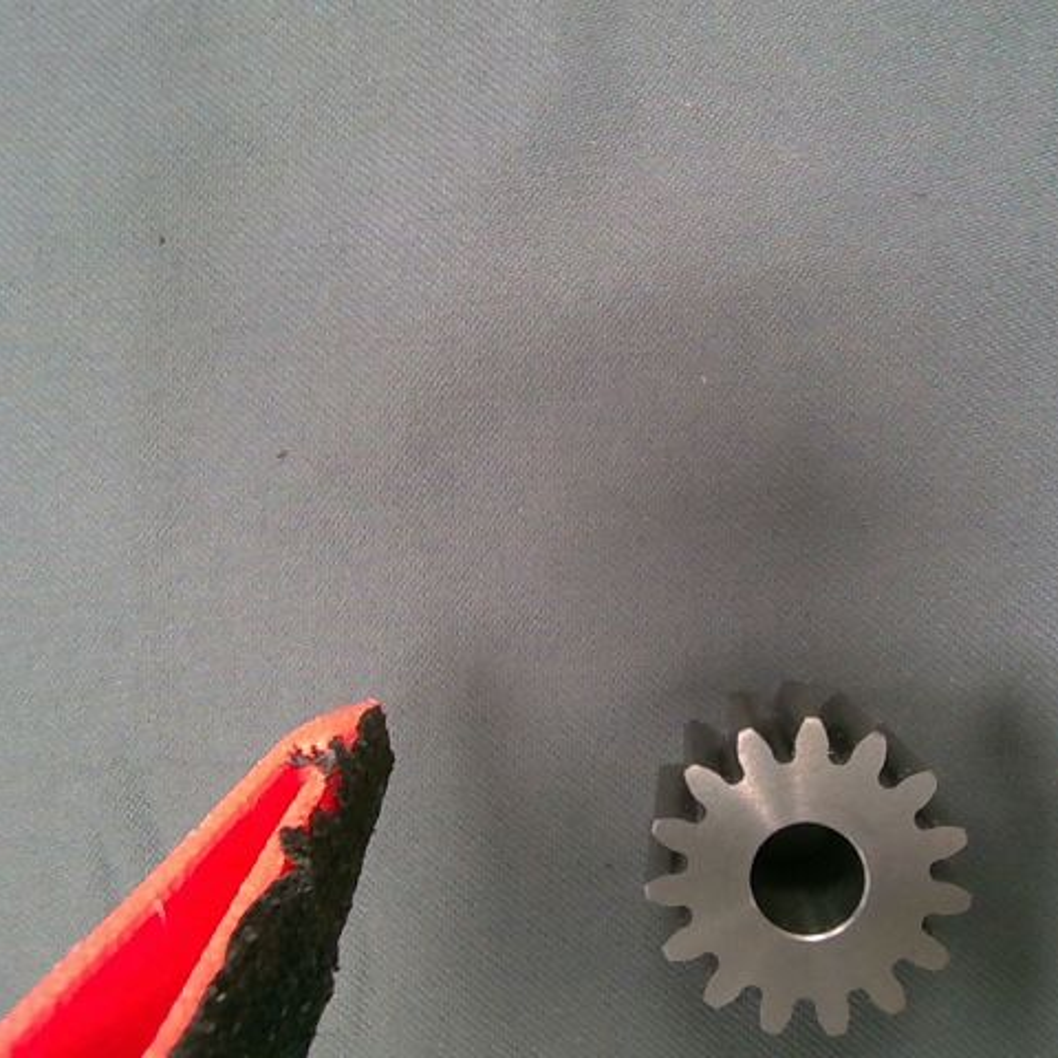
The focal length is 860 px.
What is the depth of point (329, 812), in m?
0.079
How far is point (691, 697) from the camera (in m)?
0.139
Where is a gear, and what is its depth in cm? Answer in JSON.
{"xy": [805, 887], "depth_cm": 12.3}
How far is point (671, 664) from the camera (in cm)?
13.9
